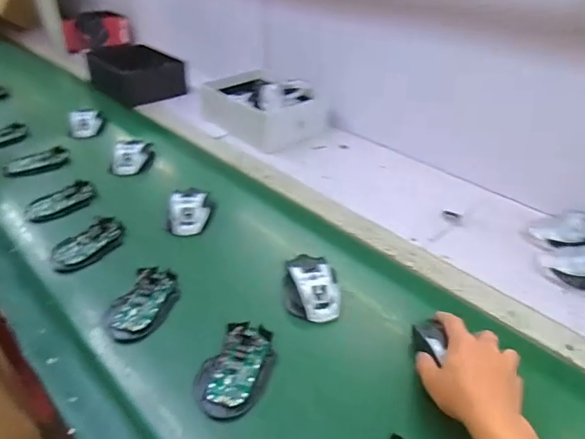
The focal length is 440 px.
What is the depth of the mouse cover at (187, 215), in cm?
72.2
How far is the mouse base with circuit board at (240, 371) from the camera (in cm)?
50.0
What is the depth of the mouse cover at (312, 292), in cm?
59.2
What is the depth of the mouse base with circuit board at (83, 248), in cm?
66.3
